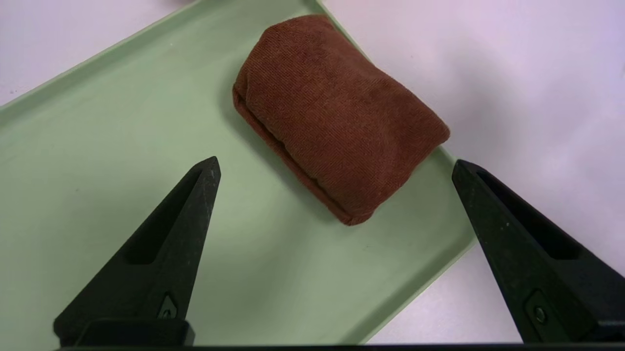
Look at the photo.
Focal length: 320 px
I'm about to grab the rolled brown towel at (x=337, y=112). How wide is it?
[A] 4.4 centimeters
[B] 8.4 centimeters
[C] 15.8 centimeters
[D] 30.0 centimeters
[B]
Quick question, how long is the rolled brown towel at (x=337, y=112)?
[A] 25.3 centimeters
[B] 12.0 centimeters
[B]
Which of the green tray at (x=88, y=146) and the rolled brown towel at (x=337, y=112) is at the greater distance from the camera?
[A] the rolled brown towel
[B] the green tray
[B]
